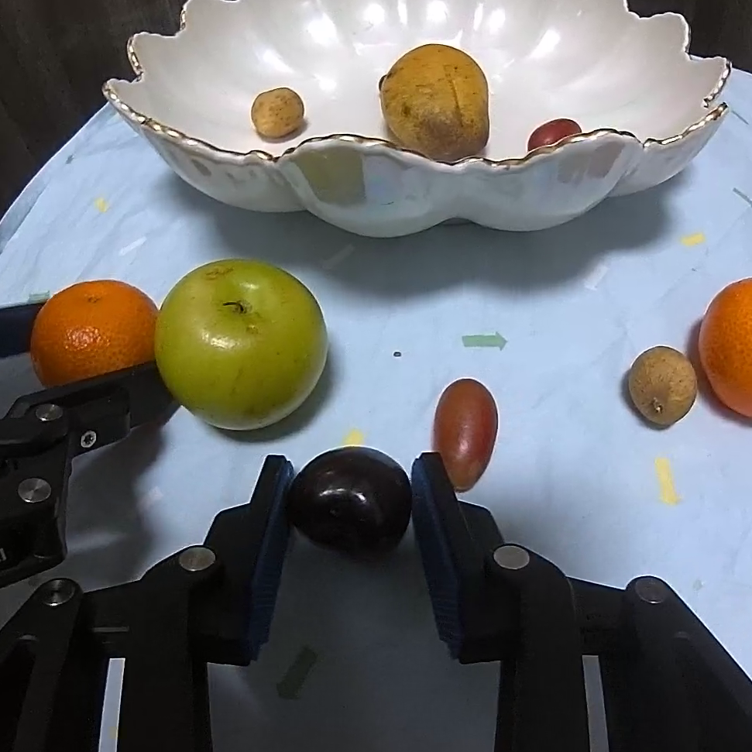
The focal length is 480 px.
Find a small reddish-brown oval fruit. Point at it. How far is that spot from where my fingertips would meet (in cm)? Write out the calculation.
Where the fingertips would meet: pixel (355, 474), depth ≈ 12.9 cm
Small reddish-brown oval fruit: pixel (466, 416), depth ≈ 12.1 cm
Ahead = object depth − fingertip depth = 12.1 − 12.9 = -0.8 cm
Right of the fingertips ≈ 2.9 cm
Down from the fingertips ≈ -1.7 cm
Straight-line distance = √(ahead² + right² + down²) = √((-0.8)² + 2.9² + (-1.7)²) = 3.5 cm
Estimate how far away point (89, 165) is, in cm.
24.0
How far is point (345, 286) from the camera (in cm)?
16.7
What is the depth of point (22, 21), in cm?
29.5
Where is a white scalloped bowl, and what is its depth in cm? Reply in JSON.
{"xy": [557, 49], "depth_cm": 23.2}
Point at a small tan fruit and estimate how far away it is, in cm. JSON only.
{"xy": [660, 377], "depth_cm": 11.4}
